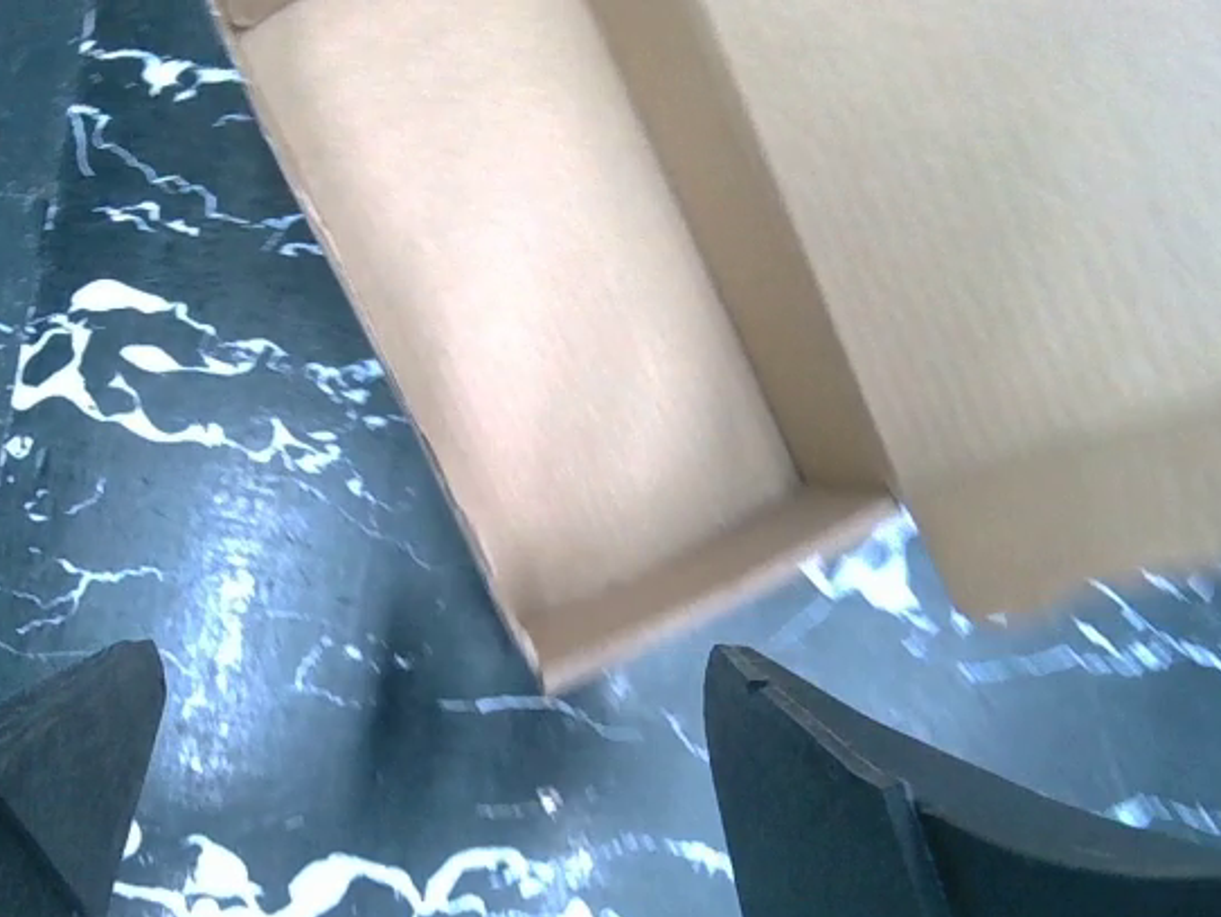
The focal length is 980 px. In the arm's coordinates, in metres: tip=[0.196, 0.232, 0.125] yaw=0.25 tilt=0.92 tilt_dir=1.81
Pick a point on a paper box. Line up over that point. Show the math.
Paper box: pixel (1147, 327)
Where the gripper would land: (436, 637)
Error right in the picture ≈ 0.121 m
Error up in the picture ≈ 0.056 m
Picture right, in the arm's axes = (cos(yaw), sin(yaw)) = (cos(0.25), sin(0.25)) = (0.969, 0.247)
Picture up, in the arm's axes = (-sin(yaw), cos(yaw)) = (-0.247, 0.969)
Move = error right · picture right + error up · picture up = 0.121 · (0.969, 0.247) + 0.056 · (-0.247, 0.969) = (0.103, 0.084) m
Target = tip + move = (0.196, 0.232) + (0.103, 0.084) = (0.299, 0.316) m
Distance to move = √(0.103² + 0.084²) = 0.133 m
Lined up already (within 0.02 m)? 0.133 ≥ 0.02, so no
